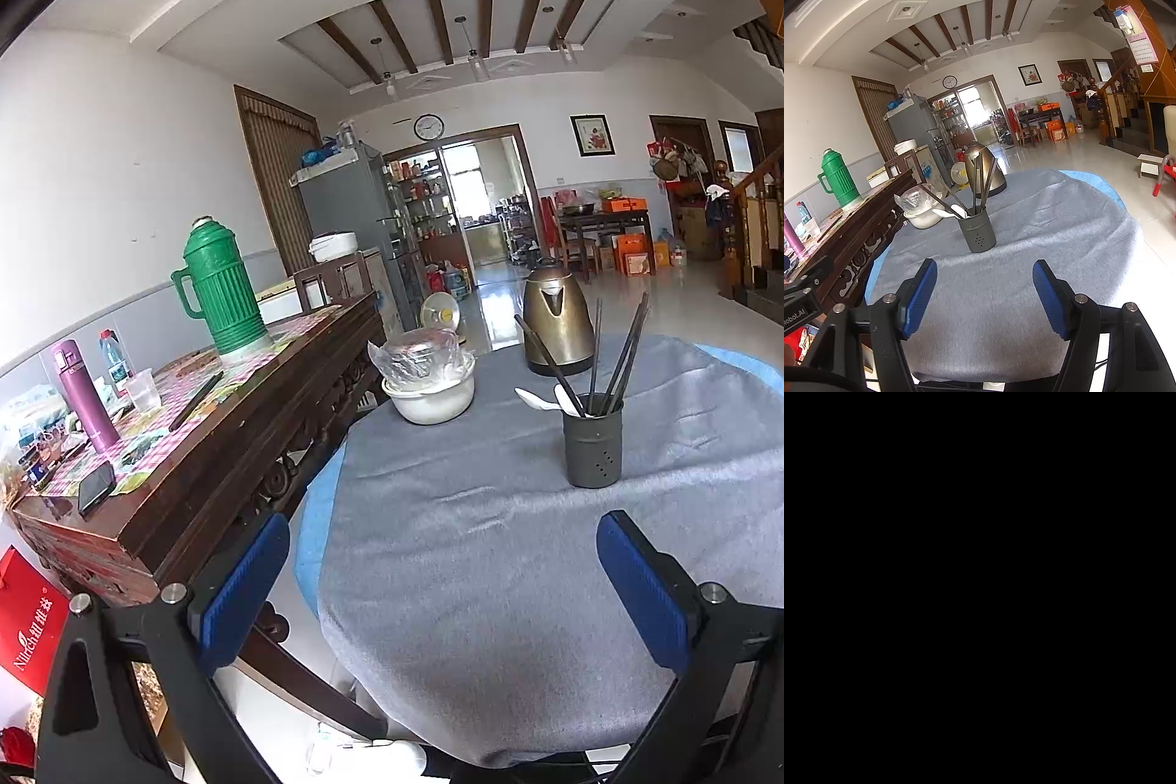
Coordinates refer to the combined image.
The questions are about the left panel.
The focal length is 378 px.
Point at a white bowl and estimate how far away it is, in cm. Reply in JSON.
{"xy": [431, 399], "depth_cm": 66.8}
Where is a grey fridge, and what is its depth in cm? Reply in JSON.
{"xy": [349, 200], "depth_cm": 269.1}
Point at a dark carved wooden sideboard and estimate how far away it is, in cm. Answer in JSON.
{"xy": [207, 476], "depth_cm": 41.0}
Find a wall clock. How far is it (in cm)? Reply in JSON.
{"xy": [429, 127], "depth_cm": 370.2}
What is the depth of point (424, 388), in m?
0.659
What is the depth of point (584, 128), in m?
3.469
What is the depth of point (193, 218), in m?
1.512
